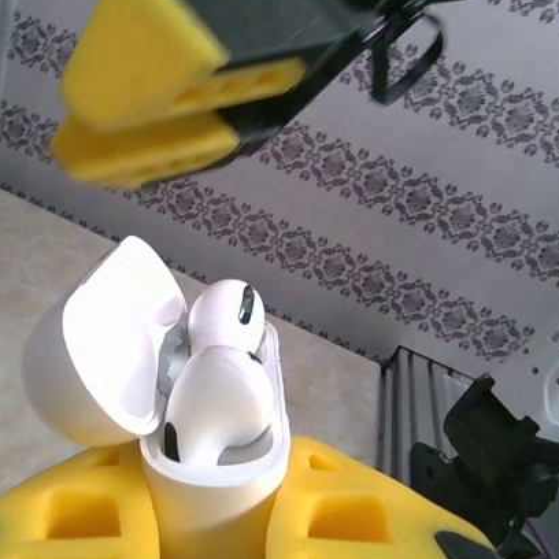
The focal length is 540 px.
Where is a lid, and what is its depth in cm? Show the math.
Location: (103, 347)
Edges: (63, 298), (163, 402)
Size in pixels = √((163 - 63)² + (402 - 298)²) = 144 px
Real size ≈ 2.2 cm
Depth = focal length × real size / size in pixels = 540 × 2.2 / 144 = 8.2 cm
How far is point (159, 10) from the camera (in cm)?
12.2
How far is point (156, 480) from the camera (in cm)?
7.1
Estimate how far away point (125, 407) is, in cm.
7.2
